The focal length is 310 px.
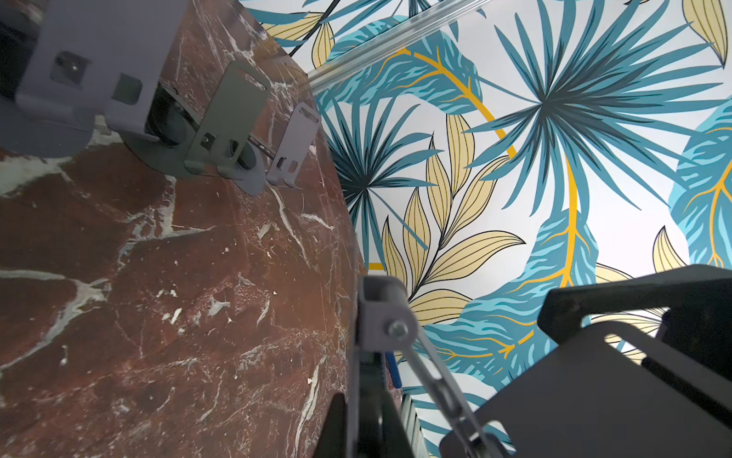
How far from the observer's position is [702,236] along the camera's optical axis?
1.891 ft

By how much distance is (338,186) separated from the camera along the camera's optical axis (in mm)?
681

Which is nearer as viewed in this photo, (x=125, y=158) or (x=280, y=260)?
(x=125, y=158)

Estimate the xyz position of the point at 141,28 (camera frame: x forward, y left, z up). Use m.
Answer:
(0.154, 0.113, 0.095)

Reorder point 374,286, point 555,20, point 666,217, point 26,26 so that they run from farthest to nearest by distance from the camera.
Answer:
point 555,20
point 666,217
point 26,26
point 374,286

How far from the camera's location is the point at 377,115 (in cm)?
73.1

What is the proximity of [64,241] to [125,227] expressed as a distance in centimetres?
3.6

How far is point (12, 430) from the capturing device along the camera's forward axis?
125 mm

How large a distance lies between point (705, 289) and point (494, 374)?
636 mm

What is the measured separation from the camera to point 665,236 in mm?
591

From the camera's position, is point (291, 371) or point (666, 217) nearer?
point (291, 371)

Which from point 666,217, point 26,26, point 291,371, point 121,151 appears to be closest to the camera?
point 26,26

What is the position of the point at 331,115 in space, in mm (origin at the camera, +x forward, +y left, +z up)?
(759, 85, 262)

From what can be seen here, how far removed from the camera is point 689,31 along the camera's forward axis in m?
0.580

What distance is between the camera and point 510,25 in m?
0.661

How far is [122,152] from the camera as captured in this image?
0.210 m

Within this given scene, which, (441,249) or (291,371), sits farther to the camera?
(441,249)

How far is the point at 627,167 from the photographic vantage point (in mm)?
606

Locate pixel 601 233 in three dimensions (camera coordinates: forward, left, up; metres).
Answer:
(0.617, -0.464, -0.008)

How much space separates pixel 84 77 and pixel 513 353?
2.457ft

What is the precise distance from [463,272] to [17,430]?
662 mm

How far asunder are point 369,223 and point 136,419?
1.951 ft

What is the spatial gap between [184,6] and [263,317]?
0.237m
